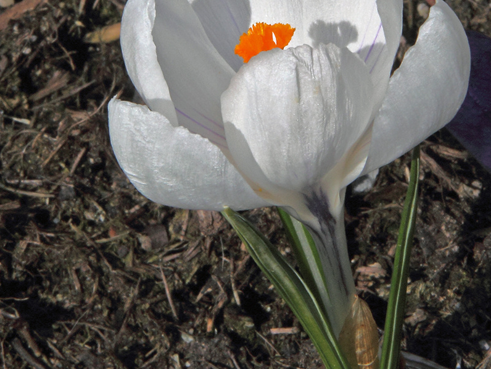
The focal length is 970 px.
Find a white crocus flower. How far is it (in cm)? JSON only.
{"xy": [283, 76], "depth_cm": 13.0}
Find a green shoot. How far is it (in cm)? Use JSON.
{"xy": [313, 327], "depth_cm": 15.0}
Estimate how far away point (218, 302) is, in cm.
19.2
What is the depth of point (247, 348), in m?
0.189
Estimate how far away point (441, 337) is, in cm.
18.4
